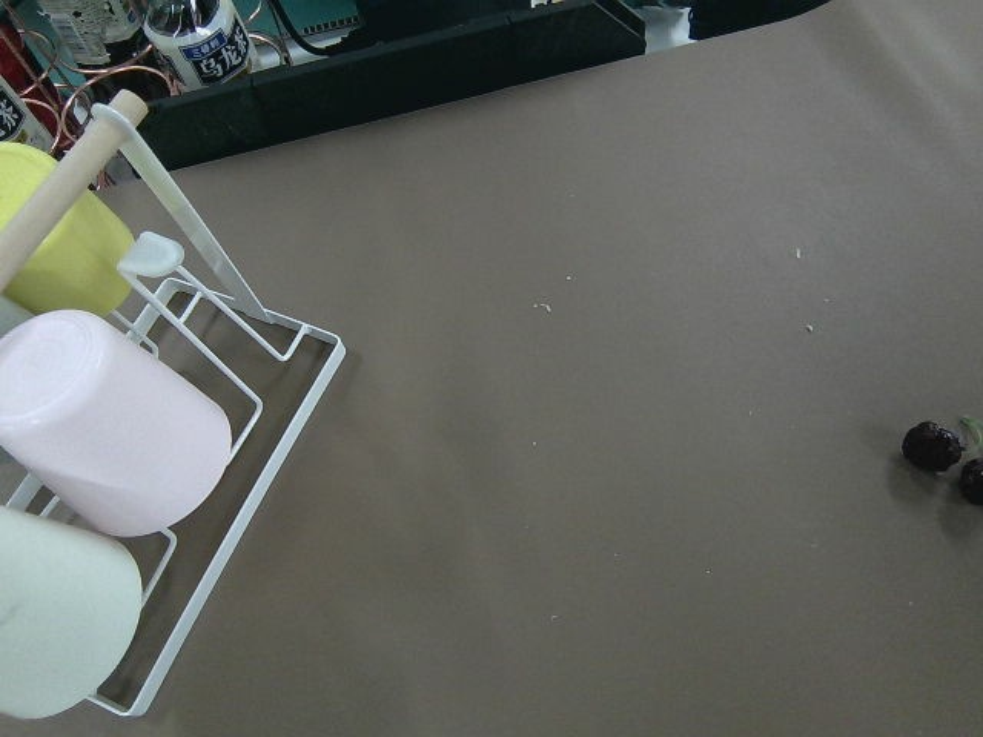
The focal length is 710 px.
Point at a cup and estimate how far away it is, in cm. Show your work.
Location: (117, 433)
Edges: (46, 484), (154, 358)
Size in the image = √((154 − 46)² + (484 − 358)²) = 166 px
Physical size ≈ 6.2 cm
Depth = focal length × physical size ÷ size in the image = 710 × 6.2 ÷ 166 = 26.5 cm
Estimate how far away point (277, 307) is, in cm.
46.0
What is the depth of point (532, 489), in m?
0.396
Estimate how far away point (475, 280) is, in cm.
46.0
